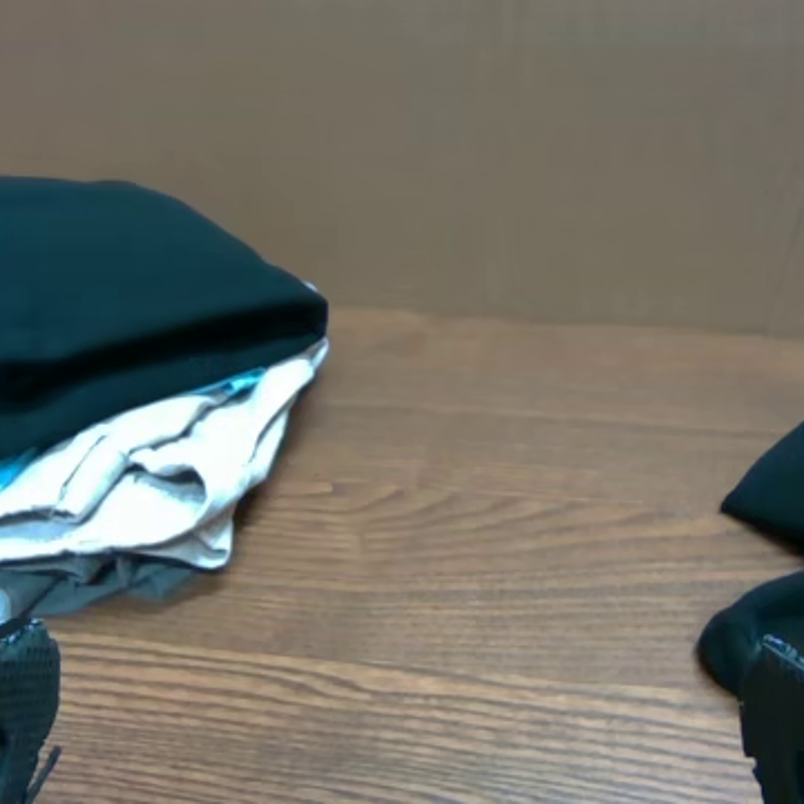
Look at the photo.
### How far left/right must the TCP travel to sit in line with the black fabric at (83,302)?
Maybe 15.0 cm to the left.

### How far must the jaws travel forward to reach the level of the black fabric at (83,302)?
I'd say 25.0 cm.

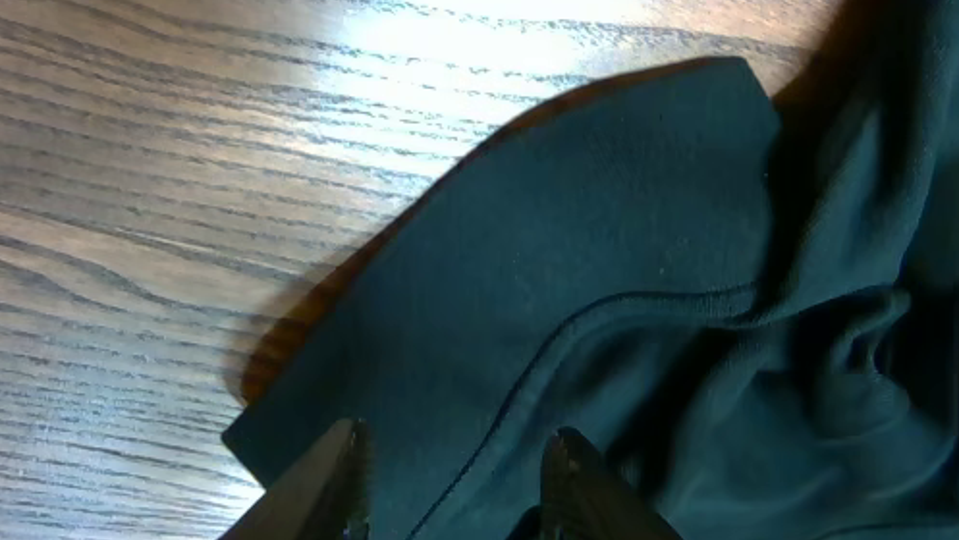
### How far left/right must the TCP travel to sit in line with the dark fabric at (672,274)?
Maybe 5.8 cm to the right.

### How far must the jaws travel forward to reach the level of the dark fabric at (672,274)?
I'd say 7.6 cm.

